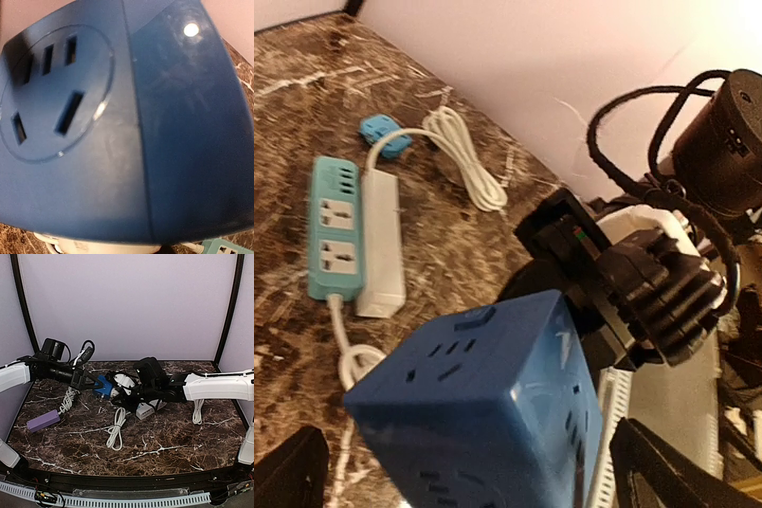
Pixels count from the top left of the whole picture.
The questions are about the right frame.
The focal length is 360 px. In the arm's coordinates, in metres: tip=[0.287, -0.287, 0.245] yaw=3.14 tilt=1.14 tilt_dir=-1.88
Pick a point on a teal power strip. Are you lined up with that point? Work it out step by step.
Teal power strip: pixel (335, 228)
Going straight down, the gripper lands at: (470, 447)
Offset right in the image ≈ -0.024 m
Offset up in the image ≈ 0.212 m
Image right, in the arm's axes = (cos(yaw), sin(yaw)) = (cos(3.14), sin(3.14)) = (-1.000, 0.002)
Image up, in the arm's axes = (-sin(yaw), cos(yaw)) = (-0.002, -1.000)
Move = offset right × image right + offset up × image up = -0.024 × (-1.000, 0.002) + 0.212 × (-0.002, -1.000) = (0.024, -0.212) m
Target = tip + move = (0.287, -0.287) + (0.024, -0.212) = (0.311, -0.499) m
Length of the move = √(0.024² + (-0.212)²) = 0.213 m
Lined up (within 0.02 m)? 0.213 ≥ 0.02, so no
